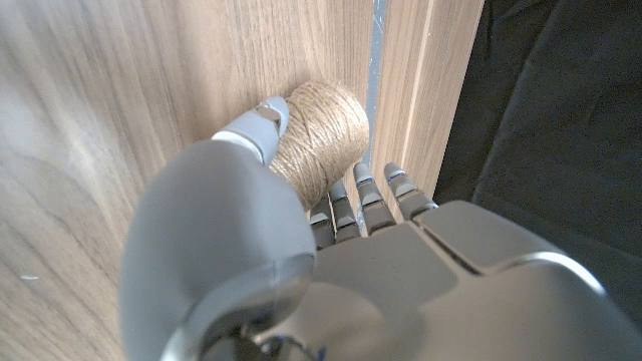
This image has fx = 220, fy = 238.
farther from camera: the spot at pixel x=346, y=36 or the spot at pixel x=152, y=173? Return JSON.
Answer: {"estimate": "spot at pixel x=346, y=36"}
farther from camera: the spot at pixel x=463, y=68 or the spot at pixel x=162, y=126? Return JSON.
Answer: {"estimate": "spot at pixel x=463, y=68"}
farther from camera: the spot at pixel x=72, y=77 or the spot at pixel x=416, y=74? Return JSON.
Answer: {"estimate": "spot at pixel x=416, y=74"}
How far is the spot at pixel x=567, y=123 from where the picture was taken in mm? Return JSON.
Answer: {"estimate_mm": 319}
Say how far the spot at pixel x=567, y=123 is from the spot at pixel x=152, y=173. Give it in mm. Return JSON.
Answer: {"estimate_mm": 501}
how far is the spot at pixel x=72, y=77 from the spot at pixel x=346, y=36 in real life
Give it in mm. Return JSON.
Answer: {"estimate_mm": 192}
